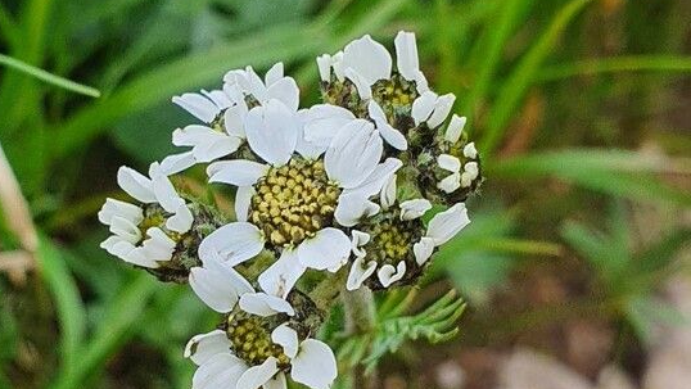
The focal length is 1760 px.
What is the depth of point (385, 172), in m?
0.13
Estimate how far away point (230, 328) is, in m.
0.14
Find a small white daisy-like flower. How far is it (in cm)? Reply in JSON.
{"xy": [305, 190], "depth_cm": 13.7}
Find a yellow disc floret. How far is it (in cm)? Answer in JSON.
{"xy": [293, 202], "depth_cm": 13.5}
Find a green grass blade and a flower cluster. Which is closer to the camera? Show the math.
Green grass blade: at (185, 80), depth: about 20.4 cm
Flower cluster: at (296, 208), depth: about 13.5 cm
Comparison: 13.5 < 20.4
Closer to the camera: flower cluster
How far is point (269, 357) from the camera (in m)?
0.14
